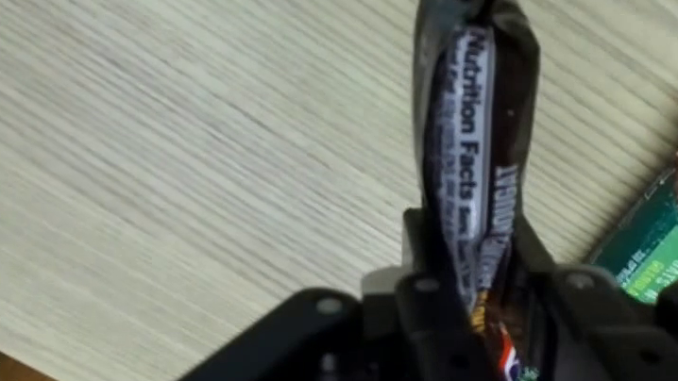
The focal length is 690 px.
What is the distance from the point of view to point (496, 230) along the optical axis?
15.0 centimetres

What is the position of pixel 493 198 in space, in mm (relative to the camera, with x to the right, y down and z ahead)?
(33, 2, 148)

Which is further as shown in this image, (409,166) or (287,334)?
(409,166)

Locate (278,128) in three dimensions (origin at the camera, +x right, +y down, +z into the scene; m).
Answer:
(-0.022, -0.022, 0.247)

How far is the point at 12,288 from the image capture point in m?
0.29

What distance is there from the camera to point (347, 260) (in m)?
0.27

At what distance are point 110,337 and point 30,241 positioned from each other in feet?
0.17

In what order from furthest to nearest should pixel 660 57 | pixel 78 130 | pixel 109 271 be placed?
pixel 109 271, pixel 78 130, pixel 660 57

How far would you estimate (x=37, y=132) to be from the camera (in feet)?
0.84

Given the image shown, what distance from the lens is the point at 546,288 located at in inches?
5.31

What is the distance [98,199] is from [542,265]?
7.22 inches

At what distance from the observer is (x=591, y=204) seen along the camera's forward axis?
0.25 meters

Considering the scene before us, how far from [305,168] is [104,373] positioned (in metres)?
0.14

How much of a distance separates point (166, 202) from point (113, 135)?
3.2 cm

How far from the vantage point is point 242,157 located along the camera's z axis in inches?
9.98

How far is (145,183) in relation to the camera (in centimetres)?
26.1

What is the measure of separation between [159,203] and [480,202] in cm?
15.3

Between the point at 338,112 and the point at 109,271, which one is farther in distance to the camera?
the point at 109,271

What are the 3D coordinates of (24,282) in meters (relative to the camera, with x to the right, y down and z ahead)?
(-0.130, 0.038, 0.287)

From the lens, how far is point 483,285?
15.3 centimetres

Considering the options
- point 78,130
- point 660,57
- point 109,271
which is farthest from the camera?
point 109,271

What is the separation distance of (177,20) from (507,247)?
14.0 cm

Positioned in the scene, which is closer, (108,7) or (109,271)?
(108,7)
